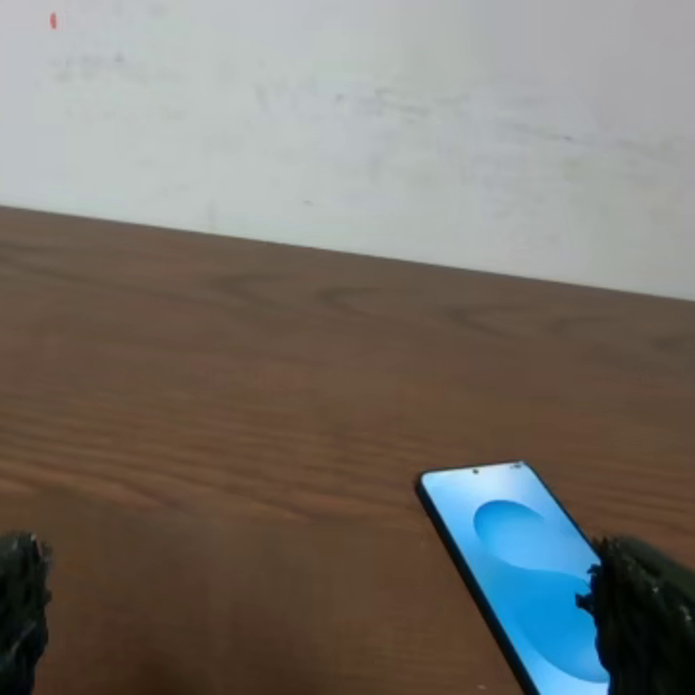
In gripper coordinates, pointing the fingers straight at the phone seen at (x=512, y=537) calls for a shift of 4 in right and 6 in down.
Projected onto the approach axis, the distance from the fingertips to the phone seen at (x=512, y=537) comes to 7 in.
